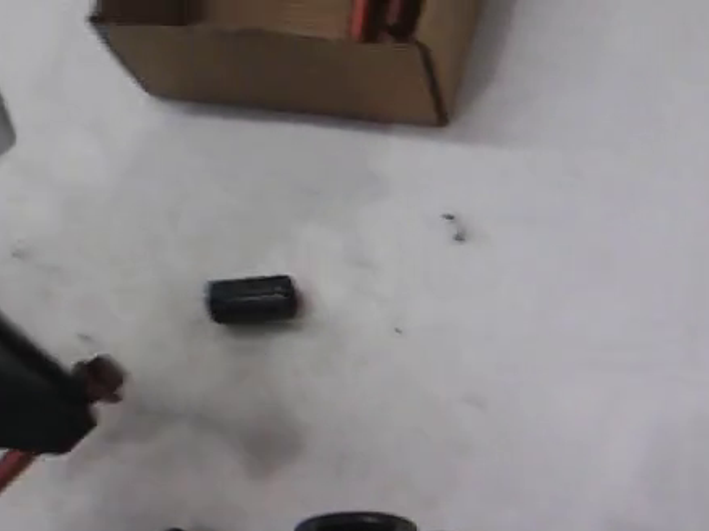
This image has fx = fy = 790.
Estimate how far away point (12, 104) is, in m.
0.375
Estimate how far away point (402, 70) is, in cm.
28.8
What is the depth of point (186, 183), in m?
0.337
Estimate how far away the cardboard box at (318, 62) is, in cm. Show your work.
Physical size ≈ 13.7 cm
Endpoints: (121, 62), (464, 62)
Size in the image = 464 − 121 = 343 px
Depth = focal length × physical size / size in the image = 790 × 13.7 / 343 = 31.6 cm
